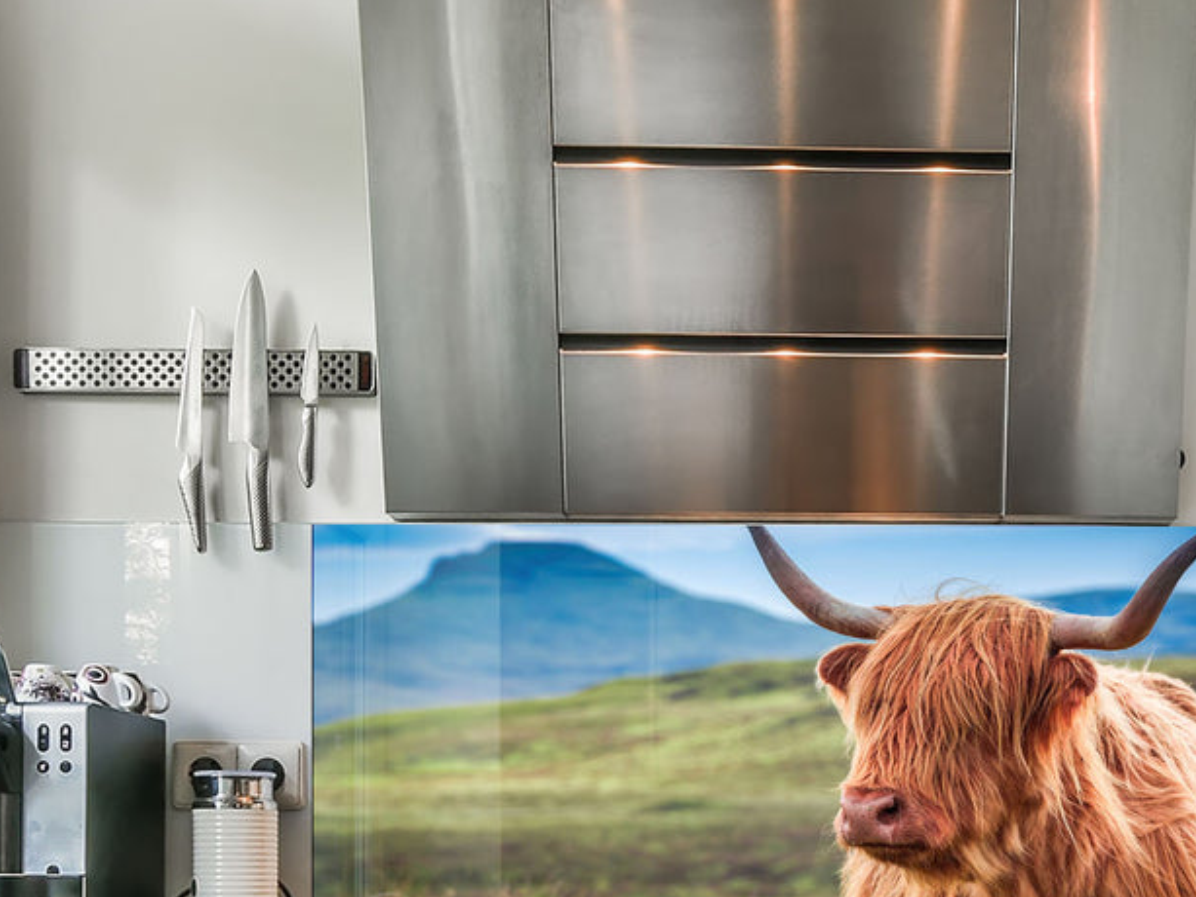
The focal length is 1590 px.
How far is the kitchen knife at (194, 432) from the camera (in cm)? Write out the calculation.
Opposite edges: (193, 312), (198, 553)
Real size across the view ~ 30.9 cm
Size in pixels = sqrt((198 - 193)**2 + (553 - 312)**2) = 241 px
Depth = focal length * real size / size in pixels = 1590 * 30.9 / 241 = 203.9 cm
